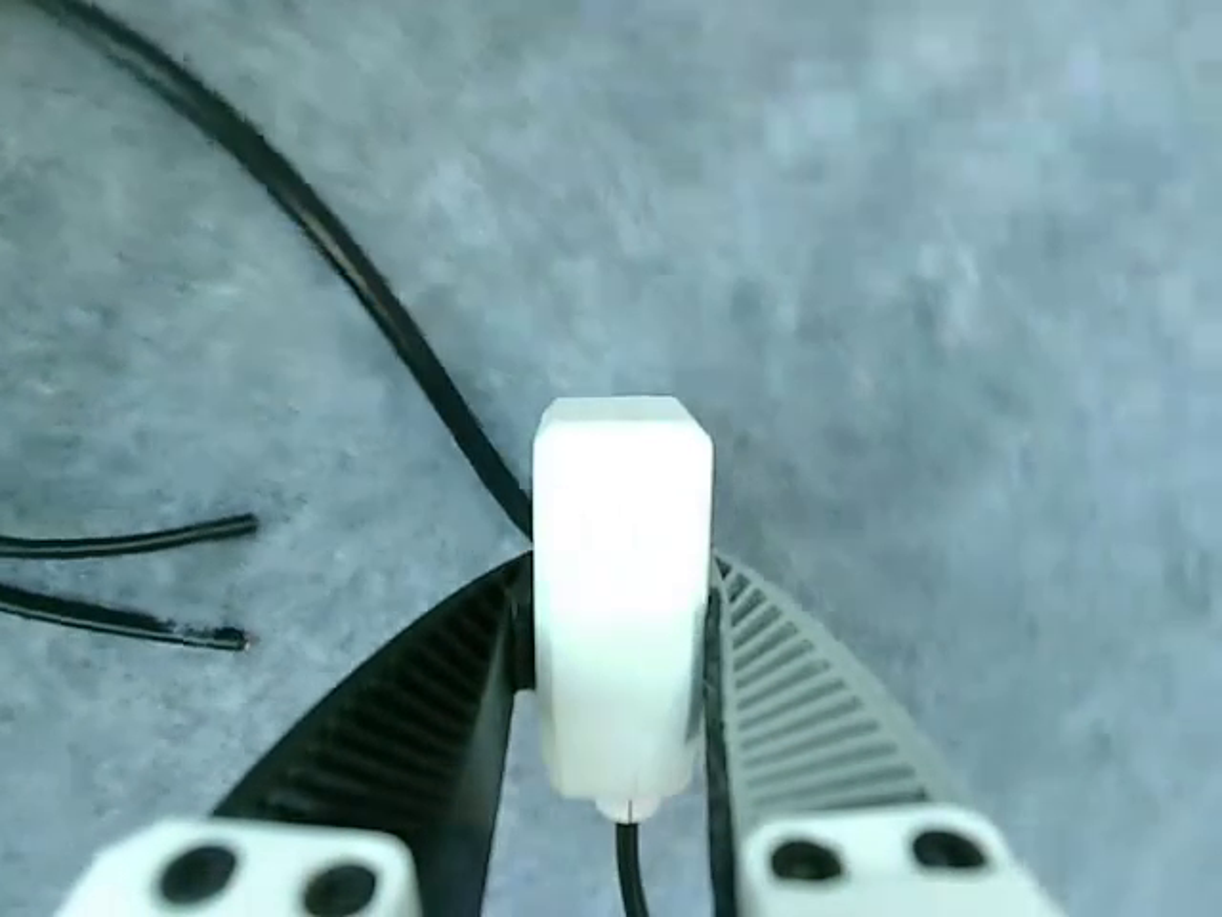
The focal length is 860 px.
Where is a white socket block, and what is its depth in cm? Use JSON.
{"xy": [621, 518], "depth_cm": 10.2}
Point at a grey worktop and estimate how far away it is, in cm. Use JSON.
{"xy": [955, 230], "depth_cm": 12.3}
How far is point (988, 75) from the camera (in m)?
0.115
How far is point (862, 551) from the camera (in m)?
0.147
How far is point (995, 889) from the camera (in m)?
0.068
